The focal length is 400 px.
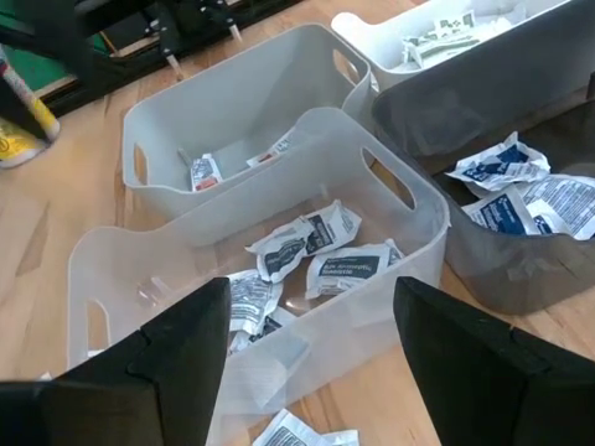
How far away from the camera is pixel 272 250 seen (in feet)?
0.91

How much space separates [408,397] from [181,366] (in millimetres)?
167

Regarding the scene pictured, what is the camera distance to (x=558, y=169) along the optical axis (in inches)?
10.52

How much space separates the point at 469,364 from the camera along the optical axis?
7.2 cm

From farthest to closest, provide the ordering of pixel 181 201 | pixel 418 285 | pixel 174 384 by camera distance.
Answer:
pixel 181 201 > pixel 418 285 > pixel 174 384

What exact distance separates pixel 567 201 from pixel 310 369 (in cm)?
16.6

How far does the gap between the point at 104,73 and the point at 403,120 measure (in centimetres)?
53.4

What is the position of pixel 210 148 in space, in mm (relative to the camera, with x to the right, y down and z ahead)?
(-91, -78, 413)

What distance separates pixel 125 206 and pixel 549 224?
0.36m

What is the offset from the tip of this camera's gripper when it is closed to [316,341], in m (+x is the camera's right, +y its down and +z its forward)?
(0.002, 0.035, 0.074)

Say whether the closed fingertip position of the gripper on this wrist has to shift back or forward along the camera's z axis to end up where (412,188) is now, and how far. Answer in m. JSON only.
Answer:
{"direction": "forward", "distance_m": 0.086}

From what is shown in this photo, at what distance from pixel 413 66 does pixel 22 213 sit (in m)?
0.46

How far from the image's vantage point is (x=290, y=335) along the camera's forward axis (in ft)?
0.56

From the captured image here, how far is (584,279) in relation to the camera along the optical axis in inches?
7.77

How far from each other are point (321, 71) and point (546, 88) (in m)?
0.19

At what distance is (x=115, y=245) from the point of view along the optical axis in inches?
10.33

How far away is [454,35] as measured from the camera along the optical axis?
369 millimetres

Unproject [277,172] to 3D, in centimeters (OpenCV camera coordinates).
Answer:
(-1.5, -3.6, 28.7)

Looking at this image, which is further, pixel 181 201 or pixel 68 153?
pixel 68 153

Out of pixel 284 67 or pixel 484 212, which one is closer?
pixel 484 212

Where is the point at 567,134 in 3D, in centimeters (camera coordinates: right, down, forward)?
(18.7, -6.2, 28.4)

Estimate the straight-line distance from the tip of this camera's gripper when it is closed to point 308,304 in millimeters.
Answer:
143

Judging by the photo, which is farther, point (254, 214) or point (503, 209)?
point (254, 214)

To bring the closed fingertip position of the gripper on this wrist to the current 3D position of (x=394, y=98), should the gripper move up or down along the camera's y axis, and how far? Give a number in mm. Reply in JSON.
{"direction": "up", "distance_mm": 97}

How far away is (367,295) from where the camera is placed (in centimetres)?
17.1

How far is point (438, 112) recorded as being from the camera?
0.899ft

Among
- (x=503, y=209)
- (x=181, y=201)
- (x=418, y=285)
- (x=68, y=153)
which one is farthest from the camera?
(x=68, y=153)
